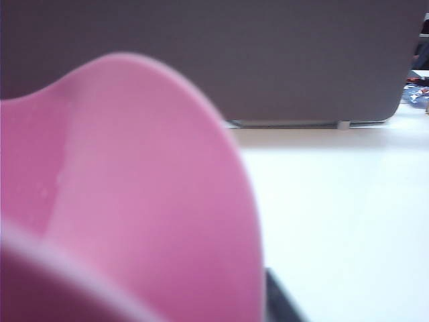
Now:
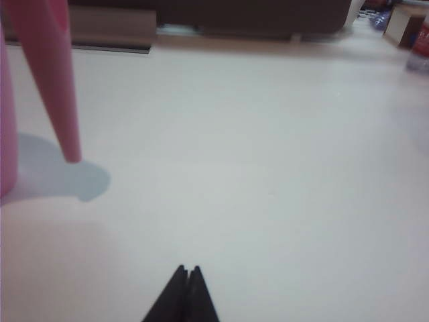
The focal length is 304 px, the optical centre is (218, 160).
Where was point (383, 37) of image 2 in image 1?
[425, 115]
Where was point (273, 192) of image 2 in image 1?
out of view
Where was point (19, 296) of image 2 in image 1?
out of view
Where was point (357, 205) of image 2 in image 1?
out of view
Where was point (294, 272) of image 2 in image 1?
out of view
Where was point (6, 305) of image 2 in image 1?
out of view
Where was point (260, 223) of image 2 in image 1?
out of view
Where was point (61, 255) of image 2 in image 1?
out of view
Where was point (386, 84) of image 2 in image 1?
out of view
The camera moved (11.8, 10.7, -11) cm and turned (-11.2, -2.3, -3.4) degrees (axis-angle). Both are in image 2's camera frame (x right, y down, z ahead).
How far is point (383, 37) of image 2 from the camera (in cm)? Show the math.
Same point in image 1: (425, 115)
Lens distortion: small
Corrected for the turn = (425, 115) rotated by (11.2, 2.3, 3.4) degrees = (458, 63)
Parallax in x = 458 − 383 = 75 px
Pixels from centre = 458 − 218 = 240 px
Depth = (focal length × move right − pixels from centre × move ahead) / parallax = (304 × 11.8 − 240 × (-11)) / 75 = (3587.2 − (-2640)) / 75 = 6227.2 / 75 = 83.0 cm
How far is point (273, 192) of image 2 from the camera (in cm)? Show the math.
Same point in image 1: out of view, so can't triangulate
Depth ≈ 31.6 cm
